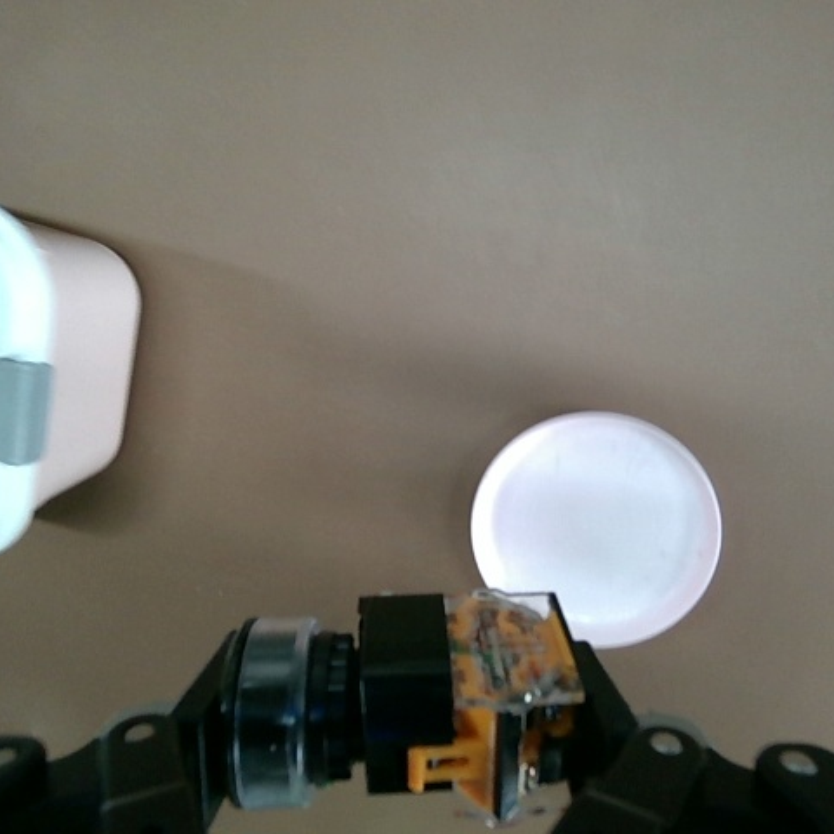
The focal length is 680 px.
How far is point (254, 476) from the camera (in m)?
0.558
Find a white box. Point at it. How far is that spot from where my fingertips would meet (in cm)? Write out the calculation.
Where the fingertips would meet: at (417, 665), depth ~ 16.4 cm
White box: at (18, 311), depth ~ 38.8 cm
Forward = object depth - fingertip depth = 38.8 - 16.4 = 22.4 cm
Right of the fingertips ~ -24.7 cm
Down from the fingertips ~ -12.3 cm
Total distance = sqrt(forward**2 + right**2 + down**2) = sqrt(22.4**2 + (-24.7)**2 + (-12.3)**2) = 35.5 cm
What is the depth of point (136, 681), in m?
0.615
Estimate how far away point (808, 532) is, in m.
0.500
